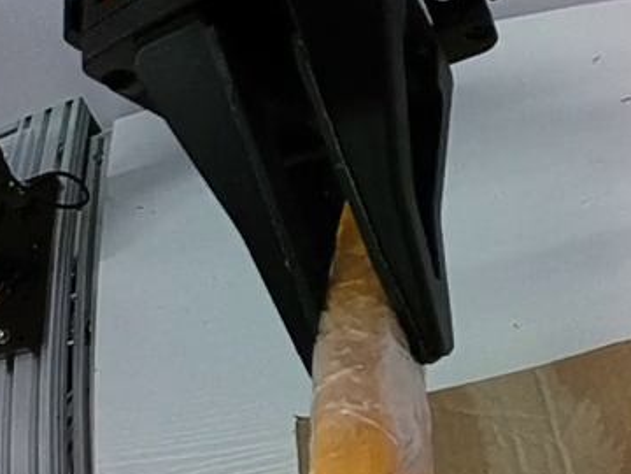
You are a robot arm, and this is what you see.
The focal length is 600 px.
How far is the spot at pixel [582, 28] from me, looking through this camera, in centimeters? approx. 57.0 cm
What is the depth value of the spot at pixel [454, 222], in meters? approx. 0.472 m
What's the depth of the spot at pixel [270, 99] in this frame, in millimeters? approx. 117 mm
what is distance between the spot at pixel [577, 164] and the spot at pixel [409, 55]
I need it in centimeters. approx. 39.7 cm
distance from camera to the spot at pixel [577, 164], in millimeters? approx. 477 mm
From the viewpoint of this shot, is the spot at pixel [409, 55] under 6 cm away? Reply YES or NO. NO
